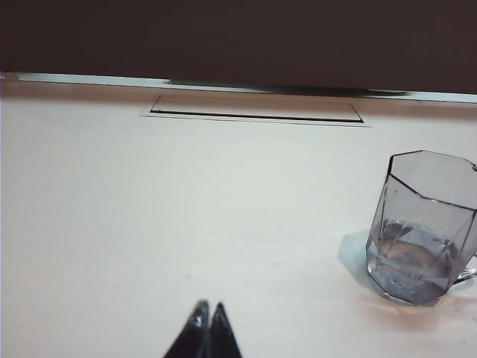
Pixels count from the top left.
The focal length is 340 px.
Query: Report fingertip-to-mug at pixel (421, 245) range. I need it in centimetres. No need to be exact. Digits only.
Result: 20
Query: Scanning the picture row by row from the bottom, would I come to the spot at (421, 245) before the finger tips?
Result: no
